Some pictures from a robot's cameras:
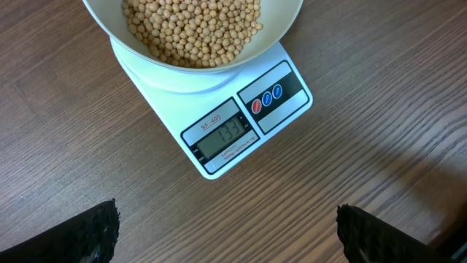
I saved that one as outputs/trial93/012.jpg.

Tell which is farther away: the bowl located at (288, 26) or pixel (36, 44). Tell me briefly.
Pixel (36, 44) is deeper.
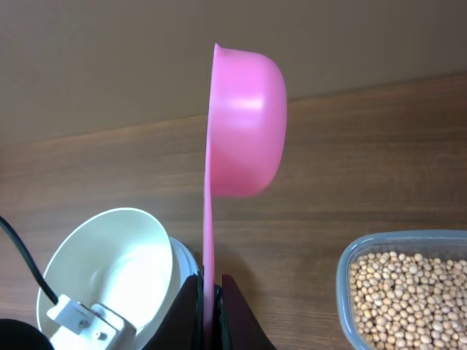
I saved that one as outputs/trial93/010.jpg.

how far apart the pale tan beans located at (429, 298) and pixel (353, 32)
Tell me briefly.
Just about 34.9 centimetres.
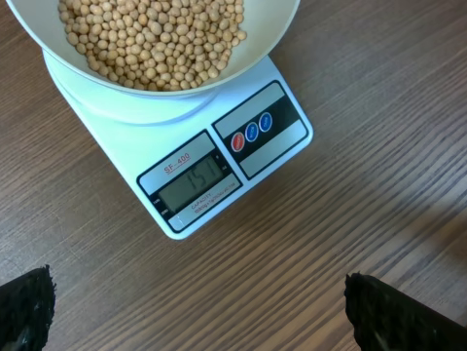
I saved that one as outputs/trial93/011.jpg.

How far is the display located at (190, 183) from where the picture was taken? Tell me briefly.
The depth is 25.0 centimetres.
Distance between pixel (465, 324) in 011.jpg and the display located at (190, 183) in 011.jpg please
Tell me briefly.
Roughly 30.4 centimetres in a straight line.
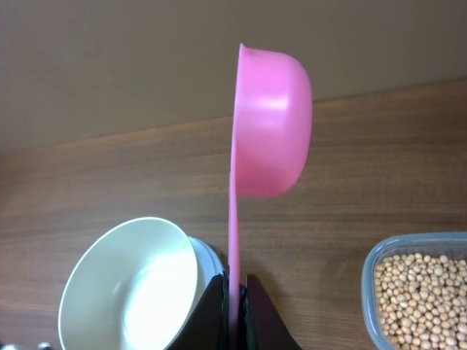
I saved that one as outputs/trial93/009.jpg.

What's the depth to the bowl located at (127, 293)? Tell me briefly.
About 40.3 centimetres.
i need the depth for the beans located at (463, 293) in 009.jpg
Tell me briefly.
27.5 centimetres.
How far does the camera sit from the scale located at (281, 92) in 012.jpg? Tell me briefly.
It's 26.1 centimetres away.
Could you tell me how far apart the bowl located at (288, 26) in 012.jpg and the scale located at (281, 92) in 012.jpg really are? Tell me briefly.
approx 9.1 centimetres
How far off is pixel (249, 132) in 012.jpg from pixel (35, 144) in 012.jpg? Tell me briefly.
It's about 22.2 centimetres.
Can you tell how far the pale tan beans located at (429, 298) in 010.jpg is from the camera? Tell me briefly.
28.6 centimetres.
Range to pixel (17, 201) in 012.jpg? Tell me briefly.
Maybe 23.8 centimetres.
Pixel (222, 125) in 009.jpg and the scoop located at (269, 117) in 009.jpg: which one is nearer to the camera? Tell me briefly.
The scoop located at (269, 117) in 009.jpg is nearer.
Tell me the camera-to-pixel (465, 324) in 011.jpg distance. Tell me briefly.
Roughly 32.4 centimetres.
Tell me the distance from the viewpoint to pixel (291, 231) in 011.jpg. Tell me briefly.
About 28.6 centimetres from the camera.
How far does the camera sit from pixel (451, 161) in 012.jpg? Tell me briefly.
Roughly 31.2 centimetres from the viewpoint.
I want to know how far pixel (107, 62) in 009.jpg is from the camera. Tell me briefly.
Around 54.5 centimetres.
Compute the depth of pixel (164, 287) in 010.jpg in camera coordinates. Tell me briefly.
About 37.3 centimetres.
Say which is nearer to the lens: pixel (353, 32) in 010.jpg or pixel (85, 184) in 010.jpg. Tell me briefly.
That's pixel (353, 32) in 010.jpg.
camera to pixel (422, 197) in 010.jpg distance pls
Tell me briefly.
It's roughly 39.5 centimetres from the lens.
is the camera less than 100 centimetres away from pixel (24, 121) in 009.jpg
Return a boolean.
True
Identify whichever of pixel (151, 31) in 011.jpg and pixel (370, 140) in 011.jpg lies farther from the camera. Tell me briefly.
Pixel (370, 140) in 011.jpg is the farther one.
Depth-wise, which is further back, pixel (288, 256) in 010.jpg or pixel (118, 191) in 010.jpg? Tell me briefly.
Pixel (118, 191) in 010.jpg, I'd say.
